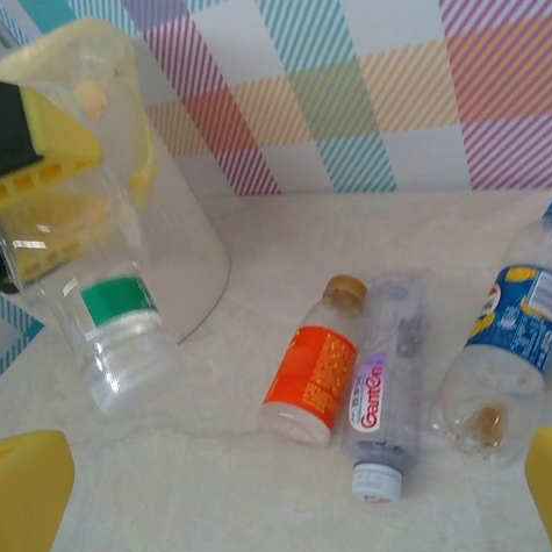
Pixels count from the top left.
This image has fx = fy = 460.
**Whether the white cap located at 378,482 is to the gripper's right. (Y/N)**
Y

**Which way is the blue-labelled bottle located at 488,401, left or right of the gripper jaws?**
My answer: right.

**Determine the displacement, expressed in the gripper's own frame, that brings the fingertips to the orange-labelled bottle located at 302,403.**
You'd move 0.6 centimeters right, 15.7 centimeters down and 19.4 centimeters forward.

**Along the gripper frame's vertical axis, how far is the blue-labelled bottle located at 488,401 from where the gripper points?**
In the gripper's frame, the vertical correction needed to align with the blue-labelled bottle located at 488,401 is 13.9 centimeters down.

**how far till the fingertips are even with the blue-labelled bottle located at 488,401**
Roughly 17.5 centimeters.

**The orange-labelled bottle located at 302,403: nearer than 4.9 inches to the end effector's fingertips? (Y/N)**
N

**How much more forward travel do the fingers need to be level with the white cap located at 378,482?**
I'd say 13.8 centimeters.

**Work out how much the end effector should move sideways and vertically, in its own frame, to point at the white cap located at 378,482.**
To line the gripper up with the white cap located at 378,482 in its own frame, it should move 5.4 centimeters right and 17.4 centimeters down.

